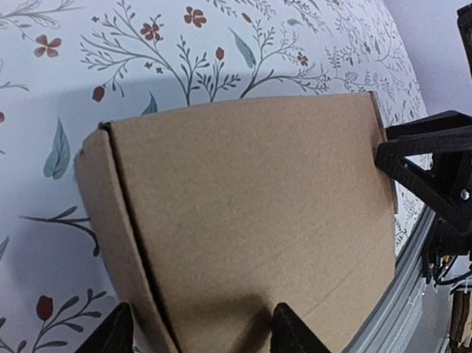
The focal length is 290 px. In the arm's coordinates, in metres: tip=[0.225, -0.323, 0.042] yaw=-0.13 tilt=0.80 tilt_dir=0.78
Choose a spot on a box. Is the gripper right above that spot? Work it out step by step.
Box: pixel (231, 209)
Spot straight below the gripper: (202, 319)
Offset right in the image ≈ 0.003 m
Offset up in the image ≈ 0.040 m
Image right, in the arm's axes = (cos(yaw), sin(yaw)) = (cos(-0.13), sin(-0.13)) = (0.992, -0.130)
Image up, in the arm's axes = (-sin(yaw), cos(yaw)) = (0.130, 0.992)
Move = offset right × image right + offset up × image up = 0.003 × (0.992, -0.130) + 0.040 × (0.130, 0.992) = (0.008, 0.039) m
Target = tip + move = (0.225, -0.323) + (0.008, 0.039) = (0.233, -0.284) m
Length of the move = √(0.008² + 0.039²) = 0.040 m
Lined up (within 0.02 m)? 0.040 ≥ 0.02, so no
